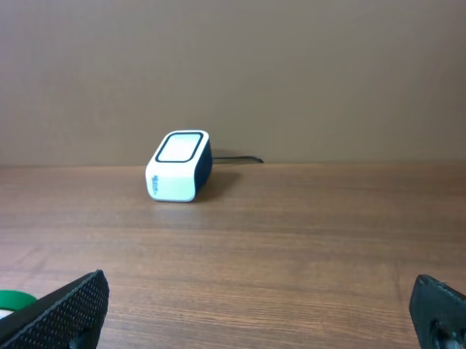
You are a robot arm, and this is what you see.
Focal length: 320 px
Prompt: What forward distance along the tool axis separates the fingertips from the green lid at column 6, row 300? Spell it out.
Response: one hundred twenty-nine millimetres

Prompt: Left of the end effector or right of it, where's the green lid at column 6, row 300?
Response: left

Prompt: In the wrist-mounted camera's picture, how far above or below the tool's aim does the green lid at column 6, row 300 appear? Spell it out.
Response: down: one hundred forty-three millimetres

